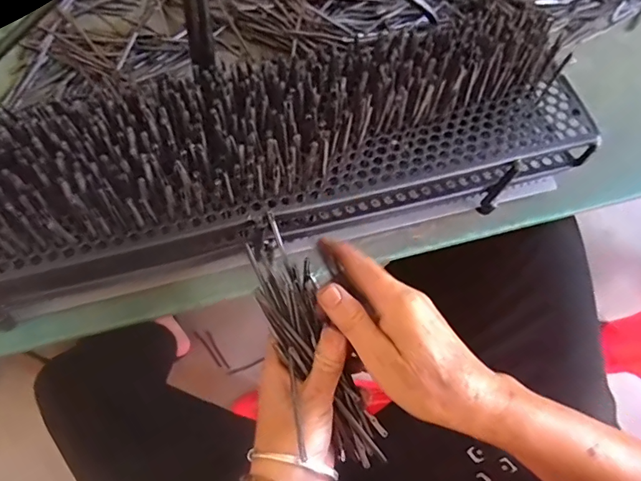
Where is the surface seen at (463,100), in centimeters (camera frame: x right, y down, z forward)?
(11.7, -11.6, 41.7)

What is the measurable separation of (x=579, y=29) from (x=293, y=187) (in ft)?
1.484

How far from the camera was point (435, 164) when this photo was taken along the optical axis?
38.6cm

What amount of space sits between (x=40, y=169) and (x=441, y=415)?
31.0cm

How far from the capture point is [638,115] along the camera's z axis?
1.828 feet

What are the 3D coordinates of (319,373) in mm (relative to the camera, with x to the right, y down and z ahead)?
(-2, 88, 295)

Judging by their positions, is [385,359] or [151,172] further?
[151,172]

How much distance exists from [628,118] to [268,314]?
1.544ft

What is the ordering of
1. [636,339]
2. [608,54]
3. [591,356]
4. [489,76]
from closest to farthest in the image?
1. [489,76]
2. [591,356]
3. [608,54]
4. [636,339]

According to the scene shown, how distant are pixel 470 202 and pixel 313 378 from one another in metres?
0.253

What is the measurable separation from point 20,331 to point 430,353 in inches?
13.21

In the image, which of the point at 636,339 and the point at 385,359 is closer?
the point at 385,359

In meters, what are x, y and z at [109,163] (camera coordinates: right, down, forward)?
(-0.150, -0.053, 0.313)

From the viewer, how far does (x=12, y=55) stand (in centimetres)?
48.3

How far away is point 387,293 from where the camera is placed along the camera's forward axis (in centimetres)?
28.8

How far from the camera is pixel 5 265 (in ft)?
0.992

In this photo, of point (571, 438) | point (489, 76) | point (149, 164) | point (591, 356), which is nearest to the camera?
point (571, 438)

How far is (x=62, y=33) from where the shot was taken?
495 mm

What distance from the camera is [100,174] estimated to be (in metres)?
0.316

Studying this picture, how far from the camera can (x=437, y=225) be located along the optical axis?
460 millimetres

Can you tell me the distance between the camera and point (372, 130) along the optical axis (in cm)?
39.4

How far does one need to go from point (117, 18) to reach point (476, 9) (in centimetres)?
41.4
